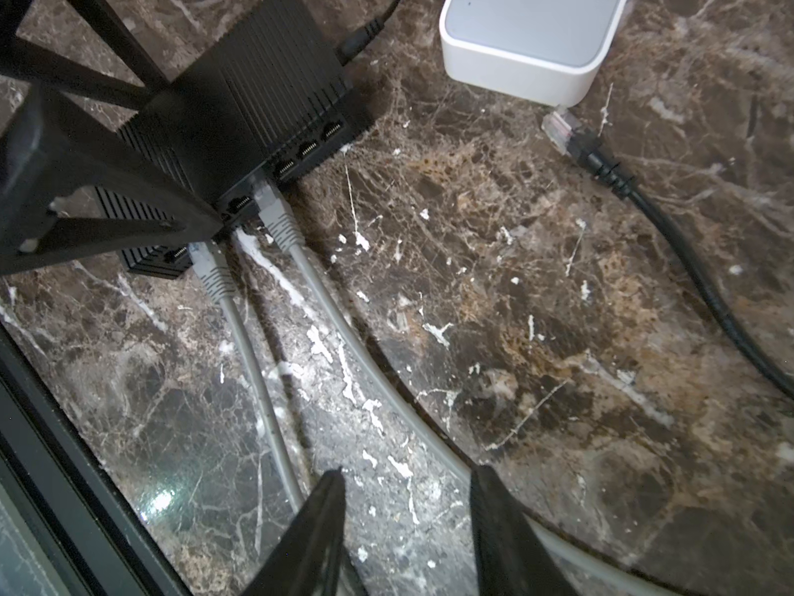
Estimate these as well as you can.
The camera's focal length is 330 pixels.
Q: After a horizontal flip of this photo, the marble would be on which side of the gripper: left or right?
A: left
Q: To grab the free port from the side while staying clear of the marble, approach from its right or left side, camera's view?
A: left
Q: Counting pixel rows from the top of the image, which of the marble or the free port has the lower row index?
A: the free port
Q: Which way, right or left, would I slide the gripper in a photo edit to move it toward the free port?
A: left
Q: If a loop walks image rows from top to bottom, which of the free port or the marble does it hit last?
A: the marble
